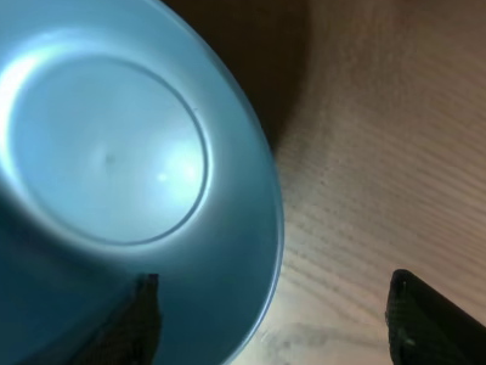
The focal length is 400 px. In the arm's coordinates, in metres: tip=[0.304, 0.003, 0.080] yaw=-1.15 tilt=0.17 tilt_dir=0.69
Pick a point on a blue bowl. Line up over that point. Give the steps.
Blue bowl: at (73, 166)
Where the gripper would land: (271, 167)
Gap right in the picture ≈ -0.095 m
Gap up in the picture ≈ -0.001 m
Picture right, in the arm's axes = (cos(yaw), sin(yaw)) = (cos(-1.15), sin(-1.15)) = (0.408, -0.913)
Picture up, in the arm's axes = (-sin(yaw), cos(yaw)) = (0.913, 0.408)
Move = gap right · picture right + gap up · picture up = -0.095 · (0.408, -0.913) + (-0.001) · (0.913, 0.408) = (-0.040, 0.086) m
Target = tip + move = (0.304, 0.003) + (-0.040, 0.086) = (0.264, 0.089) m
Length of the move = √((-0.040)² + 0.086²) = 0.095 m
Lined up already (within 0.02 m)? 0.095 ≥ 0.02, so no
